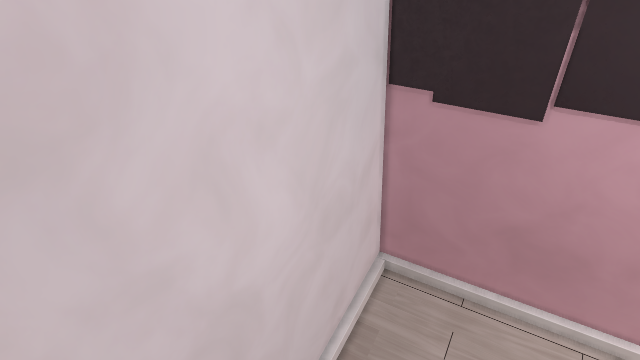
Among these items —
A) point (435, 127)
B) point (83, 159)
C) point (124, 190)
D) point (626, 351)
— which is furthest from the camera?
point (626, 351)

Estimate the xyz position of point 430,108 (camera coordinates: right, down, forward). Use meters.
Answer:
(0.506, -0.328, 1.825)

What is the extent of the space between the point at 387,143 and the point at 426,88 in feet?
1.269

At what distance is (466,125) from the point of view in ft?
5.860

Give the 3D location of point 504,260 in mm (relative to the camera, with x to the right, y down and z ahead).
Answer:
(990, 432, 2137)

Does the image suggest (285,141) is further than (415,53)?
No

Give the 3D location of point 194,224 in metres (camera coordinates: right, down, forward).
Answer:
(-0.298, 0.106, 0.946)

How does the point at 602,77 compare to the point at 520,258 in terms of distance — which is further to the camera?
the point at 520,258

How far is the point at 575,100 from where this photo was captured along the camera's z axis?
149.9 centimetres

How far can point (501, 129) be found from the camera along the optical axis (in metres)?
1.716

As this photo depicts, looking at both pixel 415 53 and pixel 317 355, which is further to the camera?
pixel 317 355

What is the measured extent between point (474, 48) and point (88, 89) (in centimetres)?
140.2

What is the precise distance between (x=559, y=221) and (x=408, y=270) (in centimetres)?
94.3

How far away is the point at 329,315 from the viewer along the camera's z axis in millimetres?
2046

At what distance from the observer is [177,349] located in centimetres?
101.6

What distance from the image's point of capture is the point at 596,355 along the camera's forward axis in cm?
209.1

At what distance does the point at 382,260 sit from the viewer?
2.555m

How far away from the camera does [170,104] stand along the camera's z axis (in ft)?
2.585

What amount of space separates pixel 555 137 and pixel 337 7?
104.1cm

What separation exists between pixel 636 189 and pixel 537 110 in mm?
503

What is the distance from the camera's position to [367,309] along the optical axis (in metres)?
2.391

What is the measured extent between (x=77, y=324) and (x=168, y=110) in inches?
17.07

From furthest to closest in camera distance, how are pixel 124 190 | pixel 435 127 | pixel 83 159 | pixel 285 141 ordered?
pixel 435 127 > pixel 285 141 > pixel 124 190 > pixel 83 159
